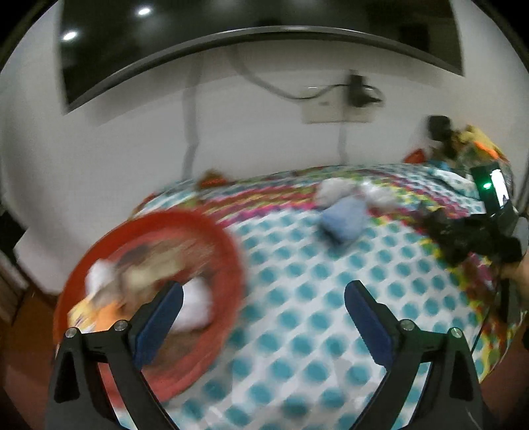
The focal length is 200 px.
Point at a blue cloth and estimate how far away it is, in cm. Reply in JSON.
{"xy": [344, 220], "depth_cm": 25.8}
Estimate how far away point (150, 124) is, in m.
0.374
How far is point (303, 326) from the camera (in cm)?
19.4
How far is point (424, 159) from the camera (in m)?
0.455
